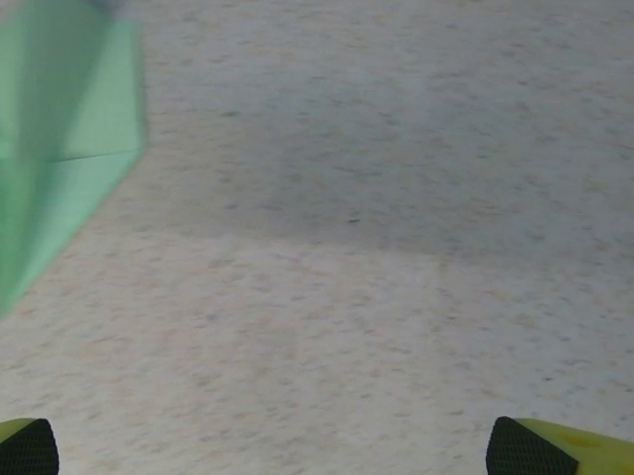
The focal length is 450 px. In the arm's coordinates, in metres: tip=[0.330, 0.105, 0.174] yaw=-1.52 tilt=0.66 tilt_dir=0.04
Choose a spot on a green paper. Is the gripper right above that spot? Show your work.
Green paper: at (44, 108)
Spot straight below the gripper: (269, 394)
Gap right in the image ≈ -0.143 m
Gap up in the image ≈ 0.178 m
Image right, in the arm's axes = (cos(yaw), sin(yaw)) = (cos(-1.52), sin(-1.52)) = (0.051, -0.999)
Image up, in the arm's axes = (-sin(yaw), cos(yaw)) = (0.999, 0.051)
Move = gap right × image right + gap up × image up = -0.143 × (0.051, -0.999) + 0.178 × (0.999, 0.051) = (0.171, 0.152) m
Goal = tip + move = (0.330, 0.105) + (0.171, 0.152) = (0.501, 0.257) m
Length of the move = √(0.171² + 0.152²) = 0.229 m
Lined up (within 0.02 m)? 0.229 ≥ 0.02, so no
